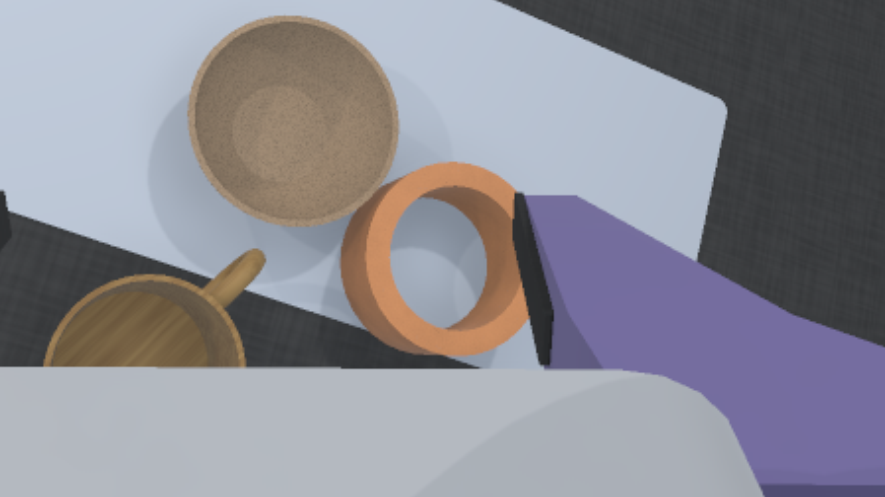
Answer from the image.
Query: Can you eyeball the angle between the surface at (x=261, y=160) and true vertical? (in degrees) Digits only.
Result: 89
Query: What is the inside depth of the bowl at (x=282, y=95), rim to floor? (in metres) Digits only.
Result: 0.04
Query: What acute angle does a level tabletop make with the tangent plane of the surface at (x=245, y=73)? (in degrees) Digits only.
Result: 48
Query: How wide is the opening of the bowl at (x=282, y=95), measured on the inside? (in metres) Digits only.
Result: 0.10
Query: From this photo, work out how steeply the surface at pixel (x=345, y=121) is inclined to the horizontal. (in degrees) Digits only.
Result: 47
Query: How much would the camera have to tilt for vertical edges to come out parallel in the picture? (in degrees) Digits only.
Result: 68
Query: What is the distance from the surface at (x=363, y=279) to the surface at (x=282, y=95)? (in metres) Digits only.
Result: 0.11
